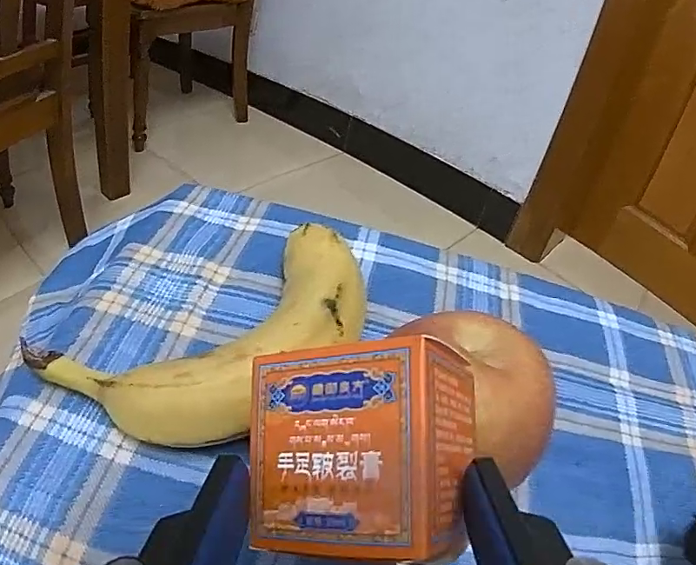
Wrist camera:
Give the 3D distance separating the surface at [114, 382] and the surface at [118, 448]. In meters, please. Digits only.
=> 0.025
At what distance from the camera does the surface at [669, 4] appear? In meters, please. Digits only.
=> 1.052
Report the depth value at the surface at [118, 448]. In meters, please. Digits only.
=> 0.175
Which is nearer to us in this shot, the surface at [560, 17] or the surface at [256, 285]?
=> surface at [256, 285]
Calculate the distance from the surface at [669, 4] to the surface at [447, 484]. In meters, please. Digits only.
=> 1.458
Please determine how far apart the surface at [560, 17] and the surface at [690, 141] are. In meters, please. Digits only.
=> 0.481
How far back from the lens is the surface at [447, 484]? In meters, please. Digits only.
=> 0.099
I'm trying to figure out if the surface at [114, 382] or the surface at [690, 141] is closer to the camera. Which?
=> surface at [114, 382]
